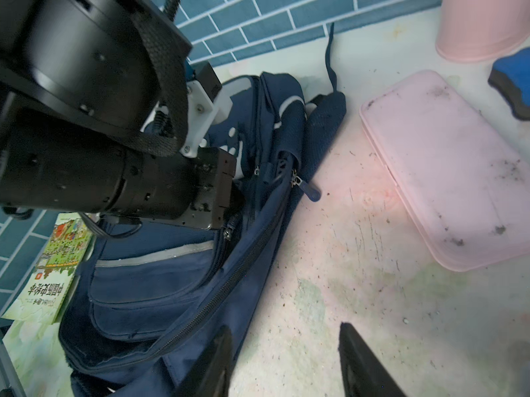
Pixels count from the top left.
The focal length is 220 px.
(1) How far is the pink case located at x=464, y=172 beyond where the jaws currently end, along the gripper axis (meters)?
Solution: 0.12 m.
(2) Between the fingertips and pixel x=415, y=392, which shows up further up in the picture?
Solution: The fingertips.
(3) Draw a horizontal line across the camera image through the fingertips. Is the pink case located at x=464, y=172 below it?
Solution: No.
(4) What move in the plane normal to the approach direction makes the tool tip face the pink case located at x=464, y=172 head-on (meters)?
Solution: 0.16 m to the right; 0.03 m up.
